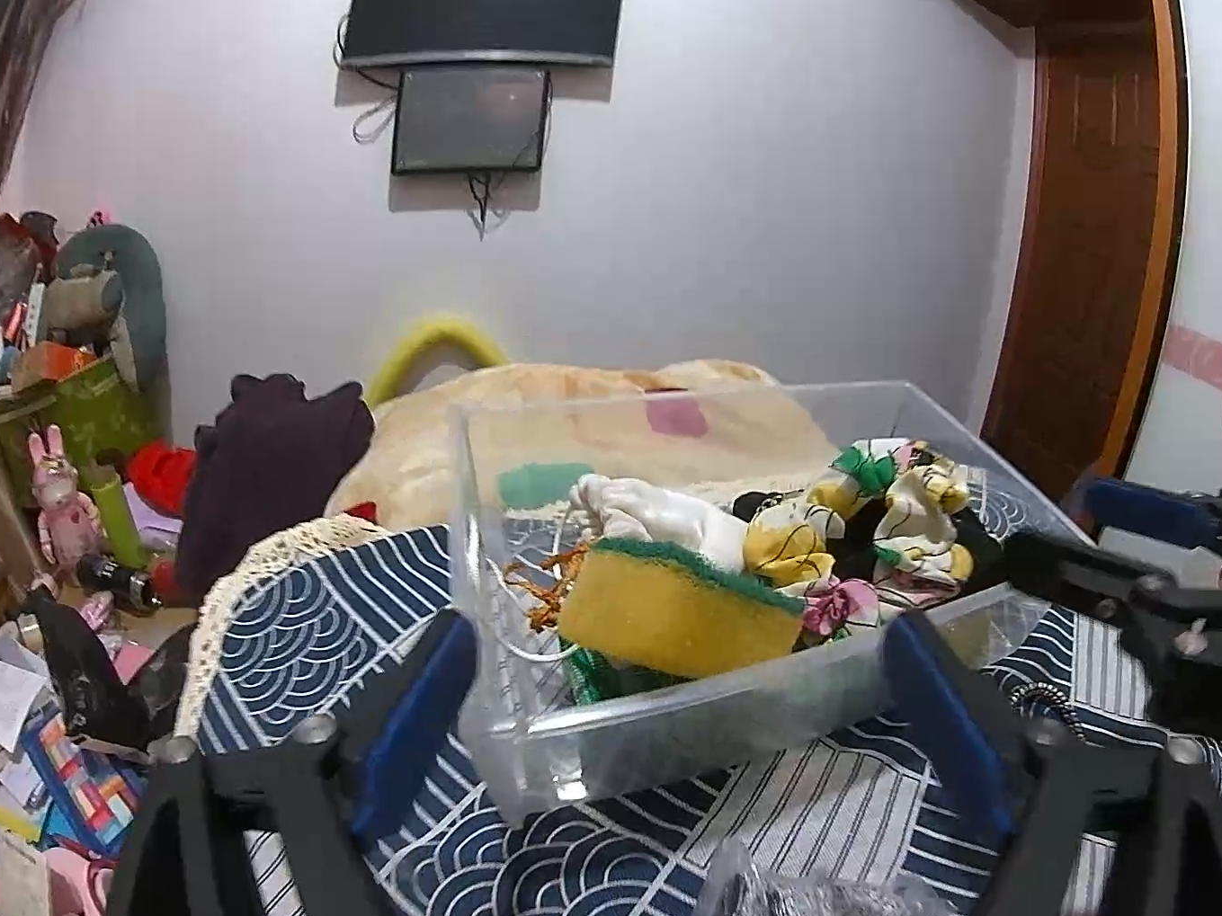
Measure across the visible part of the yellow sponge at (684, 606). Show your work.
Physical span ≈ 3.0 cm
Endpoints: (660, 670), (704, 559)
Span in pixels = √((704 − 660)² + (670 − 559)²) = 119 px
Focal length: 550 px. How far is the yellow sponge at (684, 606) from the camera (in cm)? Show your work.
Distance = focal length × physical span ÷ span in pixels = 550 × 3.0 ÷ 119 = 13.9 cm
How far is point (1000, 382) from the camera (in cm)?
210.5
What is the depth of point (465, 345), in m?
1.428
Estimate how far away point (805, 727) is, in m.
0.181
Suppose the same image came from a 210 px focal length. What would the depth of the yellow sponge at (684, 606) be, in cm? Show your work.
Distance = focal length × physical span ÷ span in pixels = 210 × 3.0 ÷ 119 = 5.3 cm
